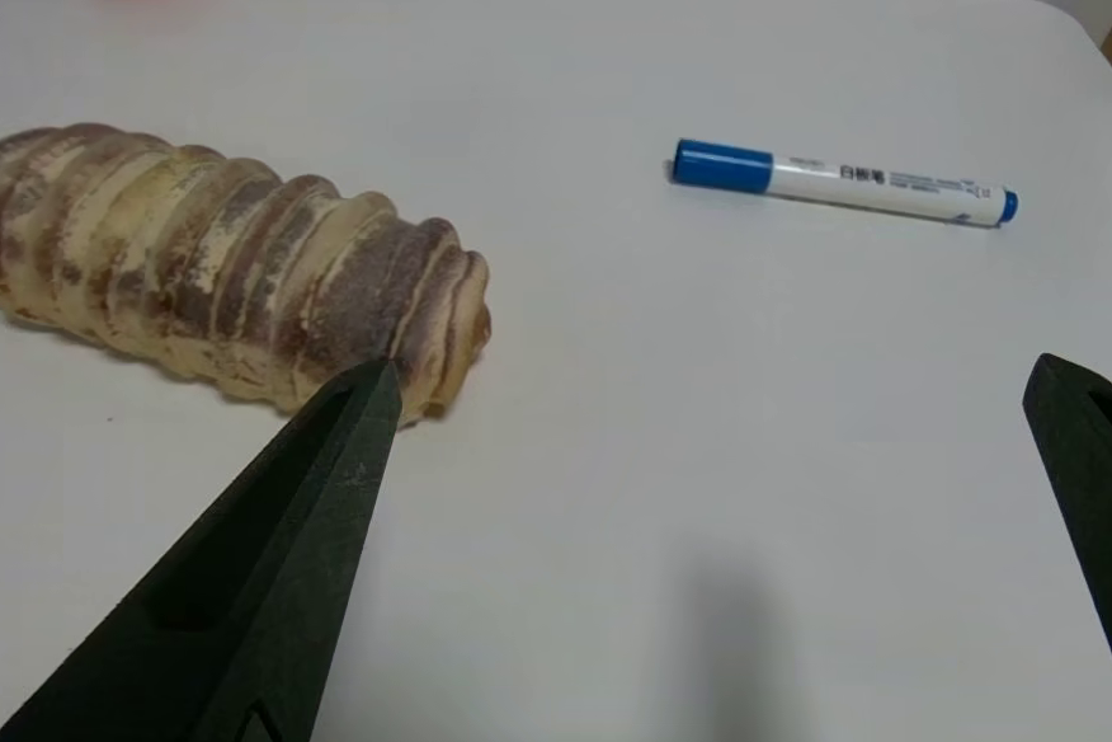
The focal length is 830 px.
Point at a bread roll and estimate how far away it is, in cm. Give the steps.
Pixel: (144, 244)
Endpoints: (181, 377), (241, 159)
Size in the image = √((241 − 181)² + (377 − 159)²) = 226 px
Actual size ≈ 6.3 cm
Distance = focal length × actual size / size in the image = 830 × 6.3 / 226 = 23.1 cm
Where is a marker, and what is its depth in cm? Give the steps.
Pixel: (708, 165)
Endpoints: (673, 159), (1017, 209)
Size in the image = √((1017 − 673)² + (209 − 159)²) = 348 px
Actual size ≈ 15.2 cm
Distance = focal length × actual size / size in the image = 830 × 15.2 / 348 = 36.3 cm
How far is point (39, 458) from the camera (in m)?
0.21
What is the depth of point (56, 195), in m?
0.21
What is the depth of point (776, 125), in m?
0.39
